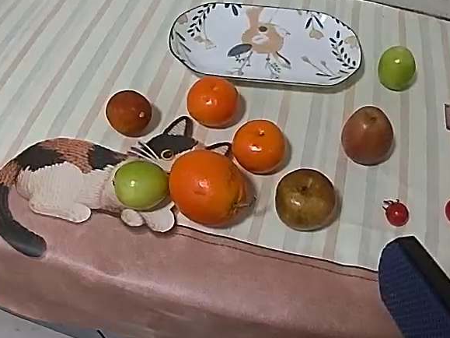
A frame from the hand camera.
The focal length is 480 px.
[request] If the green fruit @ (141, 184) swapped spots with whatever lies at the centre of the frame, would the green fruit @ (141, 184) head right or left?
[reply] right
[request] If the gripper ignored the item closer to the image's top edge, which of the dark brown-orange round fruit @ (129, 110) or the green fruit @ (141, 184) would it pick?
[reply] the green fruit
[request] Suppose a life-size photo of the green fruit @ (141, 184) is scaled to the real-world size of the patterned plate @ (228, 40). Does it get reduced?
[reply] no
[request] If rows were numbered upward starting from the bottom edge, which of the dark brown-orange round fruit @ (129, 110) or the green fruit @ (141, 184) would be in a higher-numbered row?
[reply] the dark brown-orange round fruit
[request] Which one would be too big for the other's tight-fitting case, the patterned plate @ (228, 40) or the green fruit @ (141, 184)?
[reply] the patterned plate
